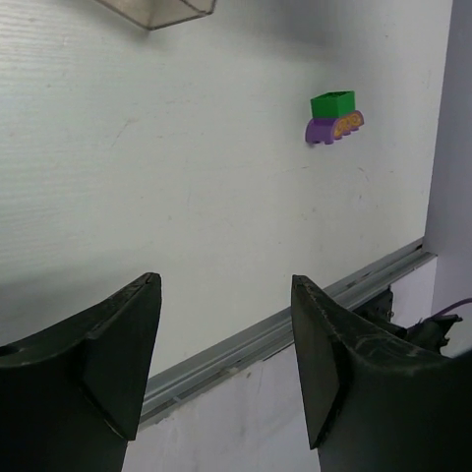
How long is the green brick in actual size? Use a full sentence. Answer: The overall length of the green brick works out to 1.7 inches.
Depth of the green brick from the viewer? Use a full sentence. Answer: The estimated depth of the green brick from the camera is 14.8 inches.
